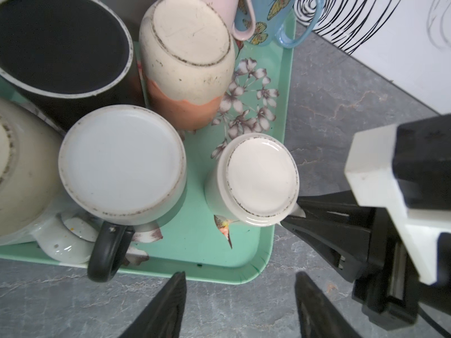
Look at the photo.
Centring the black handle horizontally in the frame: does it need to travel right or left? right
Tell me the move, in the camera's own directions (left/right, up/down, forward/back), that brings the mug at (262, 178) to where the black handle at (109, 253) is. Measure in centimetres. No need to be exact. left by 11 centimetres, down by 5 centimetres and back by 3 centimetres
